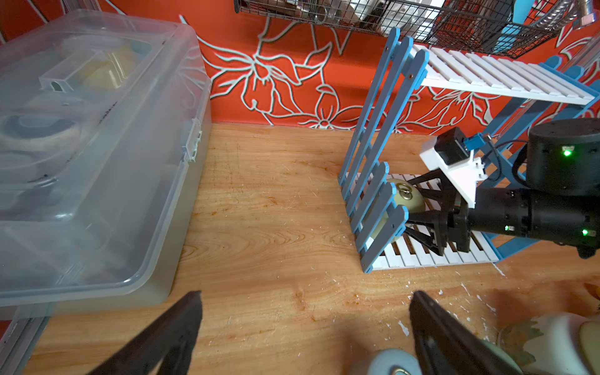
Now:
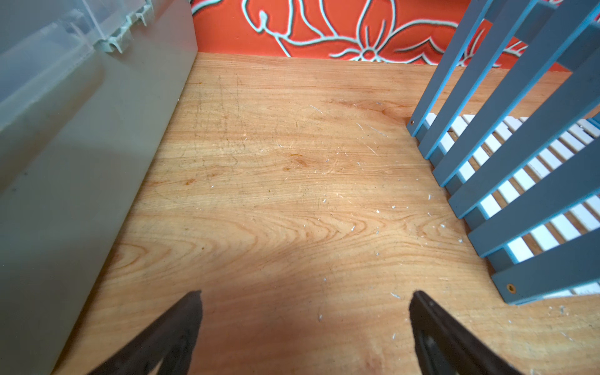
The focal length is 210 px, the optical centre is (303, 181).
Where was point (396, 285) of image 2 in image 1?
[314, 264]
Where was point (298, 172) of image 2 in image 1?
[272, 207]
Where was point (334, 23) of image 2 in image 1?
[300, 106]
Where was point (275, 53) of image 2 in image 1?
[262, 122]
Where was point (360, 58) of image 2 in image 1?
[318, 125]
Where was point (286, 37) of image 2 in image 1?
[269, 112]
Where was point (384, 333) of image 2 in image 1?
[305, 283]
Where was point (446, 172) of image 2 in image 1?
[350, 208]
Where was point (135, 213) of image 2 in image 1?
[189, 230]
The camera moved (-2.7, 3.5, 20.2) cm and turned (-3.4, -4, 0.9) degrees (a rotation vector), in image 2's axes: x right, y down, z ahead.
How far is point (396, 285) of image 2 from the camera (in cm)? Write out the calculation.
Same point in image 1: (314, 264)
Lens distortion: small, but non-square pixels can throw off triangulation
Depth by eye ≈ 16.8 cm
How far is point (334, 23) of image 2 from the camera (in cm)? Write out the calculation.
Same point in image 1: (300, 106)
Lens distortion: small, but non-square pixels can throw off triangulation
Depth by eye ≈ 38.2 cm
